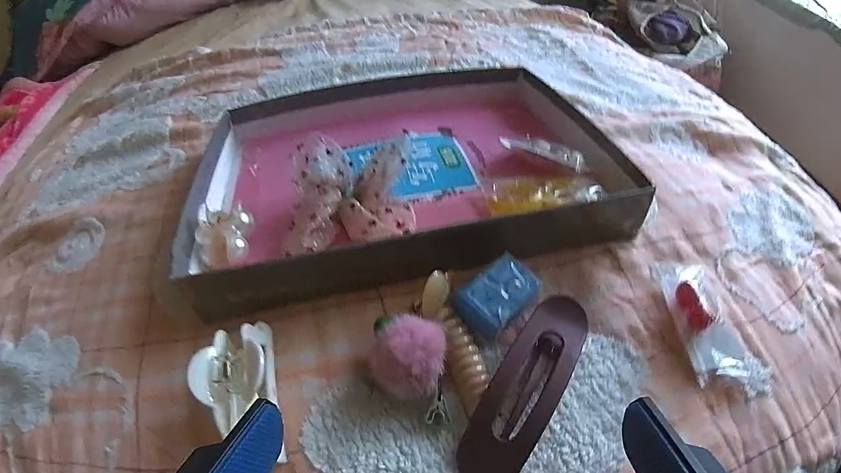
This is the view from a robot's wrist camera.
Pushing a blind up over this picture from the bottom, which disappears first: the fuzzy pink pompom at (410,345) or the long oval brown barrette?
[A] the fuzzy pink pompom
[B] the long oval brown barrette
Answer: B
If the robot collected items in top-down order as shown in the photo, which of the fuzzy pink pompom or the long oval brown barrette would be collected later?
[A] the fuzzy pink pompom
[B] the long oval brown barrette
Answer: B
